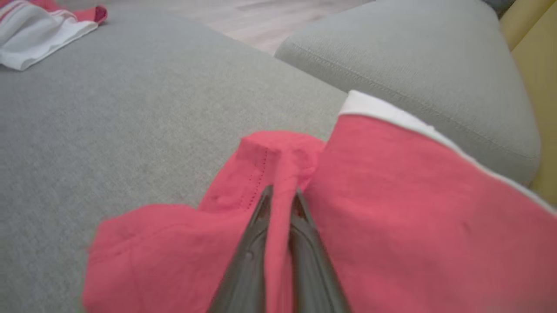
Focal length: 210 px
Operator: Distance of the point at (415, 94) from the lens?
Robot: approx. 37.2 cm
Operator: Work out how far the point at (45, 234) is from the camera's viewpoint.
Robot: approx. 11.3 cm
Operator: The point at (461, 100) vs the point at (233, 135): how much deeper into the scene is the first?
Robot: approx. 18.7 cm
Operator: Given the point at (486, 14) and the point at (424, 33), return the one farther from the camera.
Robot: the point at (486, 14)
Operator: I'd like the distance from the camera to the point at (62, 144).
Robot: approx. 14.9 cm
